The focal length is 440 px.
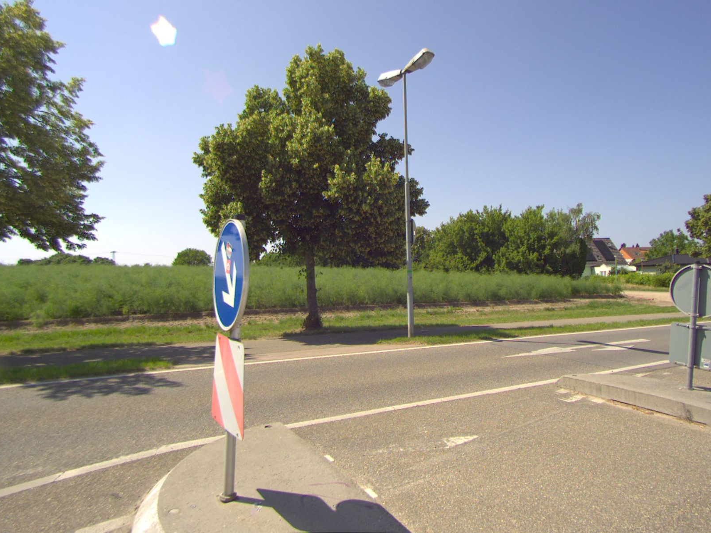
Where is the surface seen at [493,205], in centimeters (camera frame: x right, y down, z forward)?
(2438, -1027, 7787)

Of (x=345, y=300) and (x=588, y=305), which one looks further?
(x=588, y=305)

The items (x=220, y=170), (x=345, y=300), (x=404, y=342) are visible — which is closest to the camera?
(x=404, y=342)

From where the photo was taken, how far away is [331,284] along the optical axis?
2127cm

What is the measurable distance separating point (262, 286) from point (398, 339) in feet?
37.0

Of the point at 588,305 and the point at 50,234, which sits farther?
the point at 588,305

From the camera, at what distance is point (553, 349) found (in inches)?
332

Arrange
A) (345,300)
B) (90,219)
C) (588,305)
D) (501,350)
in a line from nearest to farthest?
1. (501,350)
2. (90,219)
3. (345,300)
4. (588,305)

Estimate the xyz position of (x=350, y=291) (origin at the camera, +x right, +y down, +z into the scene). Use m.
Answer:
(-0.23, 1.17, 21.48)

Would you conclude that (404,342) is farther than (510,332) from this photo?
No

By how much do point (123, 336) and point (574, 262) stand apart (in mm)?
66844

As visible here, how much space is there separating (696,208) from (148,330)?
42.2 m

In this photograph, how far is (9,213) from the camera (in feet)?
29.3

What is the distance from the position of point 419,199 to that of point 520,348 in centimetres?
757

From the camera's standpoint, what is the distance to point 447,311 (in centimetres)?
2103

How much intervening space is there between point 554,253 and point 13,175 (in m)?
67.3

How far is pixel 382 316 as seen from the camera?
61.4ft

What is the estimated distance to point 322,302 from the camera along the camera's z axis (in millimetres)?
20809

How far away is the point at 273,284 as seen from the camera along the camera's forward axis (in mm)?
21817

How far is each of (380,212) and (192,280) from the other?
1395cm

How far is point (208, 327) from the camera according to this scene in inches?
609

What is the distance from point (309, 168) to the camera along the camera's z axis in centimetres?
1183

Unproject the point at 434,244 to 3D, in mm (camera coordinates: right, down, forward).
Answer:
(14384, -3871, 80088)
